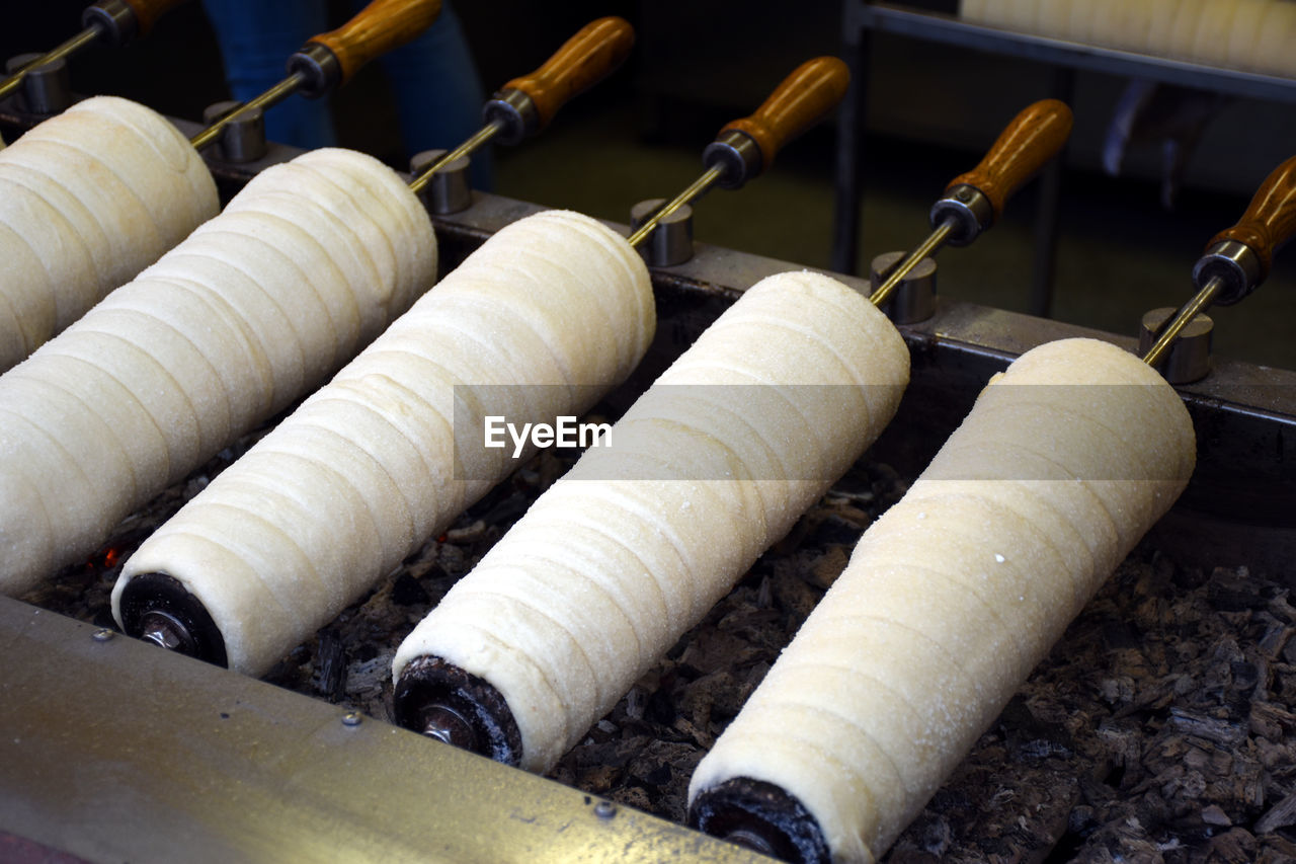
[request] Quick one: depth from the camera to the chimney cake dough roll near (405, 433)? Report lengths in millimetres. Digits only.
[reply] 857
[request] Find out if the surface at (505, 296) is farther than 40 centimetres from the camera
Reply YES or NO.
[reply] YES
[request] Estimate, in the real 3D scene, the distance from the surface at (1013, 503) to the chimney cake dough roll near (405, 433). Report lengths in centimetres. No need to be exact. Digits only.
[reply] 24
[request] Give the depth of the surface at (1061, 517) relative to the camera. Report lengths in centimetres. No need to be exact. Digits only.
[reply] 80
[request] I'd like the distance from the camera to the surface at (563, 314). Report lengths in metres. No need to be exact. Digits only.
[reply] 0.91
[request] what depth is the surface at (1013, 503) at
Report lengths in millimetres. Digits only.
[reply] 792
